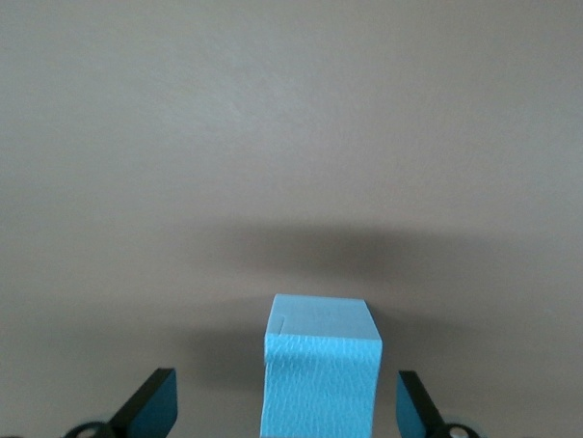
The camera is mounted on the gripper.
Robot, how far are your fingertips from the sky-blue block seen at (321, 371)? No need to be exact.
Answer:
about 1 in
